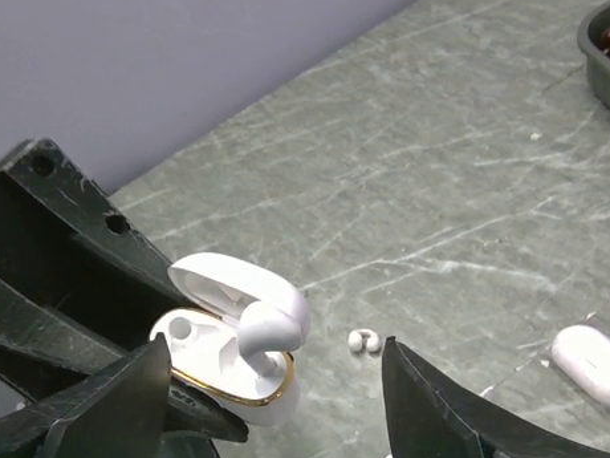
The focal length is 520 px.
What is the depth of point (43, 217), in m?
0.195
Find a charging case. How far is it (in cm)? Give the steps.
Pixel: (219, 282)
Edge pixels: (215, 398), (253, 265)
Span in pixels = sqrt((253 - 215)**2 + (398 - 265)**2) = 138 px
True span ~ 4.2 cm
Distance = focal length * true span / span in pixels = 520 * 4.2 / 138 = 15.8 cm
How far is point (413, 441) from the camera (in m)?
0.107
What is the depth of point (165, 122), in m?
0.720
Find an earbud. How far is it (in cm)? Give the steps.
Pixel: (265, 328)
Edge pixels: (243, 357), (286, 313)
Span in pixels = sqrt((286 - 243)**2 + (357 - 313)**2) = 62 px
True span ~ 1.8 cm
Distance = focal length * true span / span in pixels = 520 * 1.8 / 62 = 15.1 cm
